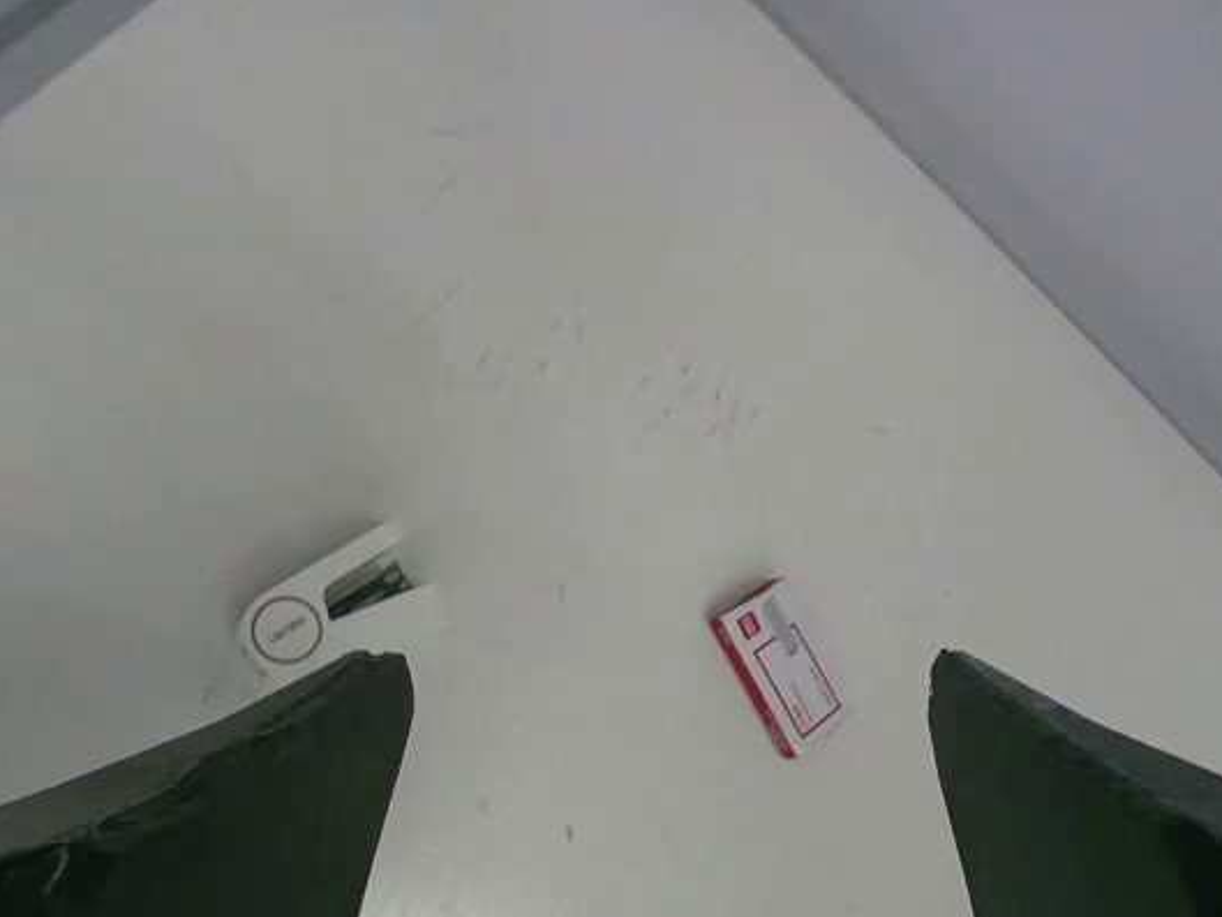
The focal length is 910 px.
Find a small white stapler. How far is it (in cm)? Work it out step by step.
Position in the image: (354, 604)
Edge pixels: (255, 665), (407, 578)
Apparent size = sqrt((407 - 255)^2 + (665 - 578)^2) = 175 px
Real size ≈ 5.7 cm
Distance from the camera = focal length * real size / apparent size = 910 * 5.7 / 175 = 29.6 cm
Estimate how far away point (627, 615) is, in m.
0.367
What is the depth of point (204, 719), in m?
0.284
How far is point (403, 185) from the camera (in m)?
0.362
